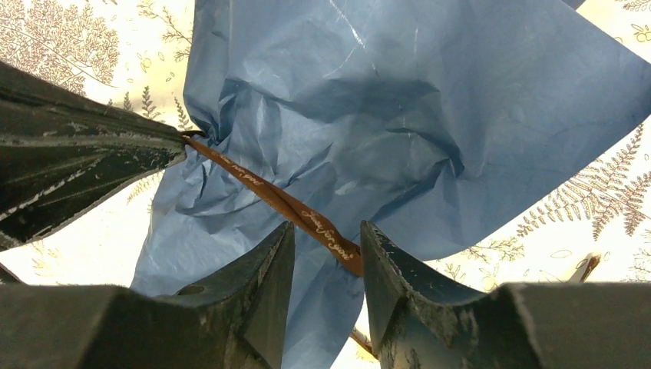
TCP lateral offset to the crinkled blue paper located at x=417, y=111: Right by 0.040 meters.
the brown ribbon located at x=302, y=215 lateral side vs the fingertips: Left.
depth reading for the crinkled blue paper located at x=417, y=111: 0.147 meters.
fingertip approach offset of the brown ribbon located at x=302, y=215: 0.008 meters.
